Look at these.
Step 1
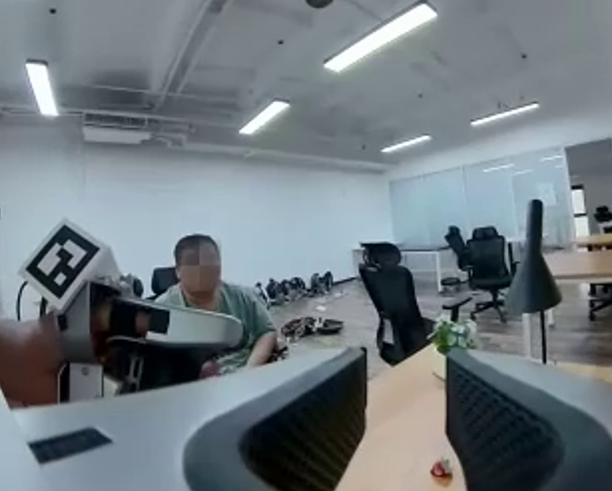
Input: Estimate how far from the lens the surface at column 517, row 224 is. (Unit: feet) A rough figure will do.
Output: 14 ft
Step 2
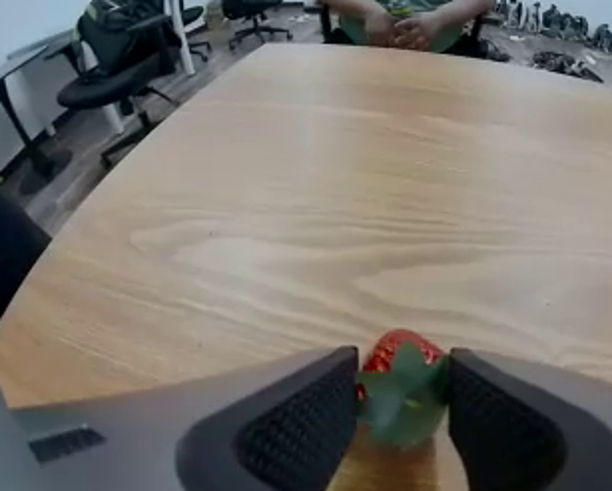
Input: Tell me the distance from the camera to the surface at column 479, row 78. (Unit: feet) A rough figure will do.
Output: 1 ft
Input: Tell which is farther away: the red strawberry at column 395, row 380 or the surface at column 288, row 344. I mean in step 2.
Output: the surface at column 288, row 344
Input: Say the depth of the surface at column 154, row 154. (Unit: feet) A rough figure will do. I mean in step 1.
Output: 16 ft
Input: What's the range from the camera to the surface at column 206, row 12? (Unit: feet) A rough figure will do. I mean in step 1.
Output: 8 ft
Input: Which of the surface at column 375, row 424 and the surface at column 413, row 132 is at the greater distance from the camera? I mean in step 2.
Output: the surface at column 413, row 132
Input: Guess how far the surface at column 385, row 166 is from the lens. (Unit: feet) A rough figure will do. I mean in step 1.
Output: 20 ft
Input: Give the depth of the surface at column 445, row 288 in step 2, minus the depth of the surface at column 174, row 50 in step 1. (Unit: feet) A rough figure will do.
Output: -10 ft
